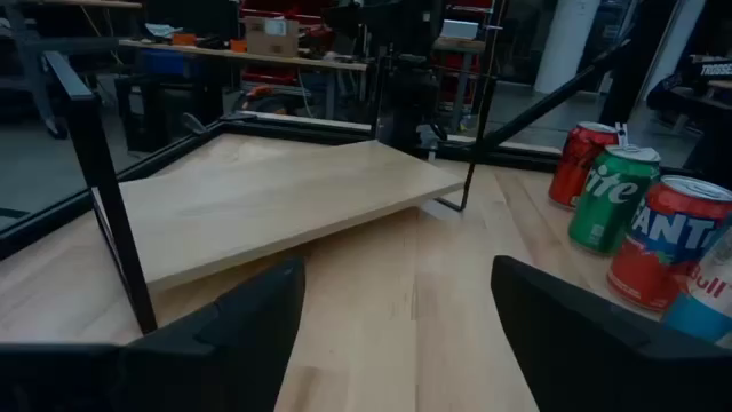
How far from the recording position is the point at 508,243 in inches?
17.83

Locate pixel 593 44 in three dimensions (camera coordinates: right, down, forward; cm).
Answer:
(250.2, -184.8, 408.9)

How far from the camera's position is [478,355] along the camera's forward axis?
0.965 feet

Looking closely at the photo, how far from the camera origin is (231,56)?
264.9 centimetres

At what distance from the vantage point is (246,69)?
125.63 inches

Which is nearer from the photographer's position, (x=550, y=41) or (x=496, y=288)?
(x=496, y=288)

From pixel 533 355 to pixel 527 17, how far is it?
4887 millimetres

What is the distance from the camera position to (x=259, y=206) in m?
0.391

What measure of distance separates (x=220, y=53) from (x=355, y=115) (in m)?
1.122

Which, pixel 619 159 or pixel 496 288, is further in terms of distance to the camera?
pixel 619 159

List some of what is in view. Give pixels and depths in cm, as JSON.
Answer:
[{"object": "board", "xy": [264, 199], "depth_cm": 40.6}]

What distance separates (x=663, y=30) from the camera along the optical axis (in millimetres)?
581

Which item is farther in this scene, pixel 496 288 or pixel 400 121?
pixel 400 121

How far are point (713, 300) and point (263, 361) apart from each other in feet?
1.098

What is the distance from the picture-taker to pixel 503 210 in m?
0.534

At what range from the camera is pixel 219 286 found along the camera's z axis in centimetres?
33.8

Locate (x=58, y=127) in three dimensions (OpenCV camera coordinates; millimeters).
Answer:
(-2444, -647, 2886)

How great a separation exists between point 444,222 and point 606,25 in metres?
4.758
